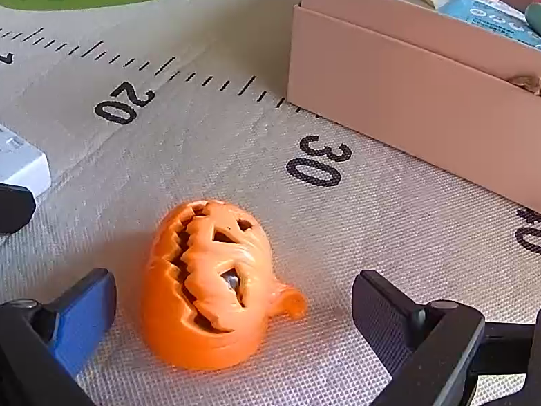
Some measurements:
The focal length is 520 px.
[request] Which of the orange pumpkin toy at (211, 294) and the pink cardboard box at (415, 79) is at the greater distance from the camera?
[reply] The pink cardboard box is the more distant one.
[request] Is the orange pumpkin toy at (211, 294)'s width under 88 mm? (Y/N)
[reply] Y.
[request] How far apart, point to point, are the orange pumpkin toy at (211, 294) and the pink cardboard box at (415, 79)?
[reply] Just about 12.3 cm.
